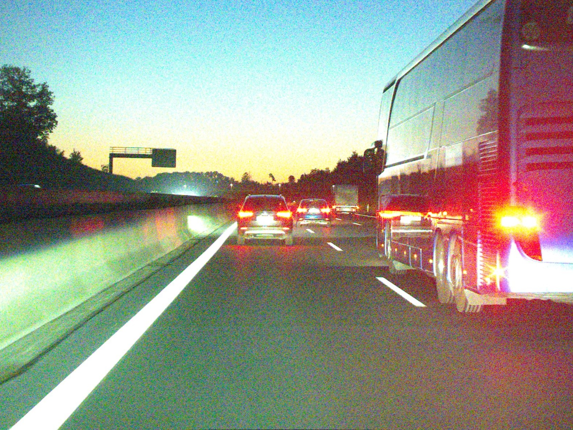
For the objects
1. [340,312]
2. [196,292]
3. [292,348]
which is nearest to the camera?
[292,348]

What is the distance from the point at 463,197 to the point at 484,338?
3.42m

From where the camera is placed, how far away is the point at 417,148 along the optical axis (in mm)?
21198

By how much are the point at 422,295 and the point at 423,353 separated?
6.91 m

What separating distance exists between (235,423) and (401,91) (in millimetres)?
17083

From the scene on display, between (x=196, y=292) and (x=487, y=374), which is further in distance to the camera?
(x=196, y=292)

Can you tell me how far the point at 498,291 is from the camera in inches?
550

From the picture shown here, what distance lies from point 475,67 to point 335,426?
8.31 meters

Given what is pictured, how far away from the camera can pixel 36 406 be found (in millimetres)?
8565

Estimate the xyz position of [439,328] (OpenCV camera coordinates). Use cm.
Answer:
(174, 128, 1398)

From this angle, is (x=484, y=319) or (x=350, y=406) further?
(x=484, y=319)

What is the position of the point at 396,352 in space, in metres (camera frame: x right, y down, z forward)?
(1.08, 1.32, 11.97)

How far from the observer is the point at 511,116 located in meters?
13.1

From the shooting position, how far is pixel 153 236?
28255 millimetres

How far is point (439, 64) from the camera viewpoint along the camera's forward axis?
18.9 m

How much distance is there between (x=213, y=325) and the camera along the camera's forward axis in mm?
14479

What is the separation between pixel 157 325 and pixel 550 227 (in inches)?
188

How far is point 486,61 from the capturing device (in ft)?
48.7

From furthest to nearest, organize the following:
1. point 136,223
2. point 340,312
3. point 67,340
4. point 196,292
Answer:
point 136,223, point 196,292, point 340,312, point 67,340

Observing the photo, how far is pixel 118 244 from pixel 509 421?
47.2ft

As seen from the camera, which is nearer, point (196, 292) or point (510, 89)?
point (510, 89)

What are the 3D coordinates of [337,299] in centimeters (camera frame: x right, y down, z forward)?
(73, 121, 1763)

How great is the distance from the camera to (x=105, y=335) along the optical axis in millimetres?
13105
